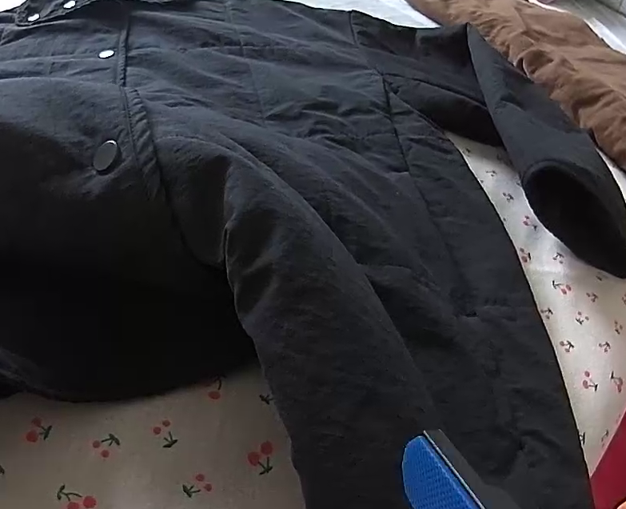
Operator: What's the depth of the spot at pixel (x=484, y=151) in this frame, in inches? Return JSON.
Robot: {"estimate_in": 17.6}
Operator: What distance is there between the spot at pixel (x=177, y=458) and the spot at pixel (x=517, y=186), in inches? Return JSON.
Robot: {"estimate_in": 14.5}
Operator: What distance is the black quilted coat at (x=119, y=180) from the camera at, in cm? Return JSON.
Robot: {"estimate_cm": 19.1}
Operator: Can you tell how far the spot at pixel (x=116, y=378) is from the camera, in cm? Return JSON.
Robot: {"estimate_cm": 22.0}
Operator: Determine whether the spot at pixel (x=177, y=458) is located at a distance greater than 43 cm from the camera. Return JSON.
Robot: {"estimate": false}
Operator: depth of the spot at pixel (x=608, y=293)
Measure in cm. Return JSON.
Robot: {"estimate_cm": 35.6}
